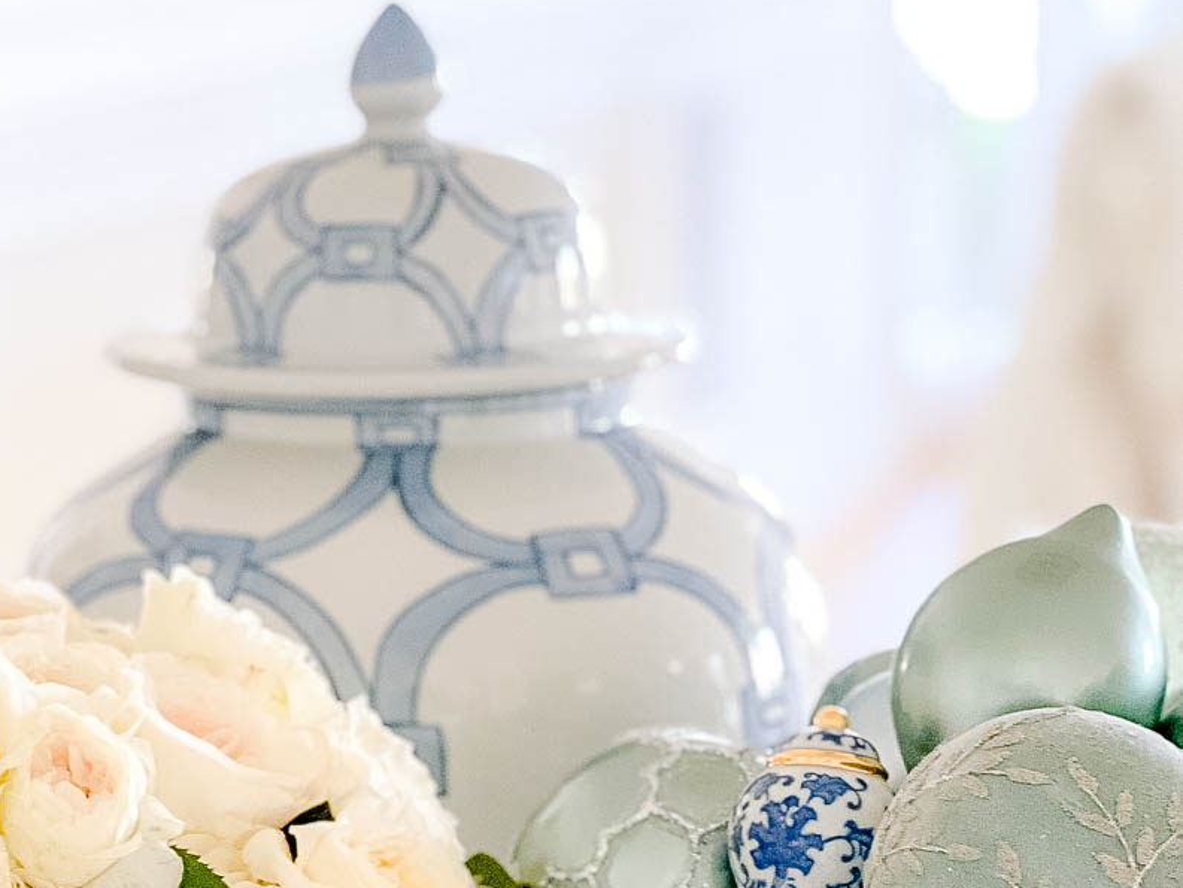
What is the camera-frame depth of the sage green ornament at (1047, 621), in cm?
153.4
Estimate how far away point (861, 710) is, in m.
1.656
